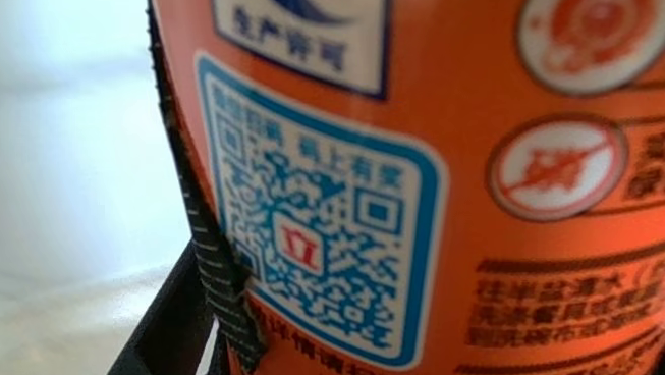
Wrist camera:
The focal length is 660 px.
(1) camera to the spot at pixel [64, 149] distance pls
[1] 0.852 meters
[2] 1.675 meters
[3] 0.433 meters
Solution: [3] 0.433 meters
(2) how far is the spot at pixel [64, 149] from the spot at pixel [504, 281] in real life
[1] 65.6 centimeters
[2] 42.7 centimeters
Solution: [2] 42.7 centimeters
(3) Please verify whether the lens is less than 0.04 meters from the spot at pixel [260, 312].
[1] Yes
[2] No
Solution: [2] No
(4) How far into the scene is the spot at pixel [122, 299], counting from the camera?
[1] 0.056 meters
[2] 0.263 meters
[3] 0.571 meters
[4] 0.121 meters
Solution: [3] 0.571 meters
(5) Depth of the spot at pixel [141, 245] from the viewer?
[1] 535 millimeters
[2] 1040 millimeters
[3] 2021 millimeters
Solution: [1] 535 millimeters
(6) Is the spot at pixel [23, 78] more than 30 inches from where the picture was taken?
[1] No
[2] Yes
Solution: [1] No
